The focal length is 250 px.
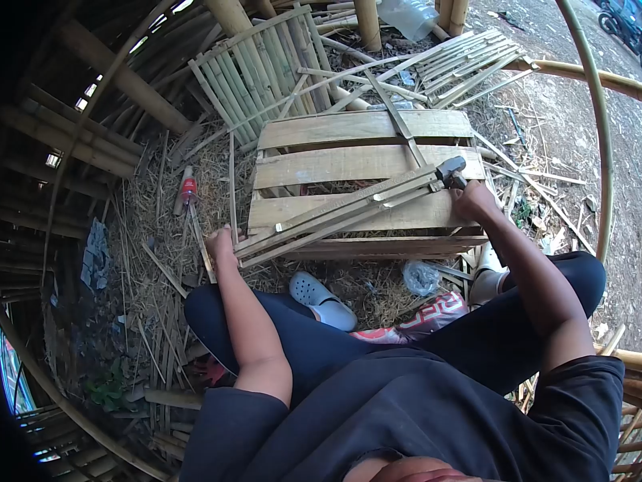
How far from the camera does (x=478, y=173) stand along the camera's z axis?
498mm

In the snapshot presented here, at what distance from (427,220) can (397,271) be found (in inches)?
14.14

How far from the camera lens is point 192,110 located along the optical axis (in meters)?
1.18

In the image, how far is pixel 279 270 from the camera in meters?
0.94

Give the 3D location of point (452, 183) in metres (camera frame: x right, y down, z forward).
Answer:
(0.291, -0.130, 0.483)

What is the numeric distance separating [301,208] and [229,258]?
0.678ft

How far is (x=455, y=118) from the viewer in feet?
1.78

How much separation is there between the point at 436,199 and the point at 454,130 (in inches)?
8.59

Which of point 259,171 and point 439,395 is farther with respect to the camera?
point 259,171

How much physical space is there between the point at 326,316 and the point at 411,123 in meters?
0.61

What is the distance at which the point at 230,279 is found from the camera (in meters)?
0.49

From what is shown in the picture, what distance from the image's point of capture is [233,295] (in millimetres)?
470

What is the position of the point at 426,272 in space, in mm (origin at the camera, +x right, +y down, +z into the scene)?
(351, 108, 765)

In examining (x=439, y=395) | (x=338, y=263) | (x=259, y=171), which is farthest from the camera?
(x=338, y=263)

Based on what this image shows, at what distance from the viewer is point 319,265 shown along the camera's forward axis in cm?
90.4

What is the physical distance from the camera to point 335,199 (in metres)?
0.55

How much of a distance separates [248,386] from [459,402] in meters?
0.32

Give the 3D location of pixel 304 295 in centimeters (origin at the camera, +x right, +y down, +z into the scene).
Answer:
(-6.0, 18.9, 83.8)

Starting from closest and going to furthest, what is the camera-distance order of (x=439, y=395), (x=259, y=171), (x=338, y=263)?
(x=439, y=395)
(x=259, y=171)
(x=338, y=263)

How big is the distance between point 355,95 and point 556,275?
979 millimetres

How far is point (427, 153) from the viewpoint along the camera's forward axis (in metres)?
0.55

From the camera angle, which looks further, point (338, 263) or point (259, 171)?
point (338, 263)
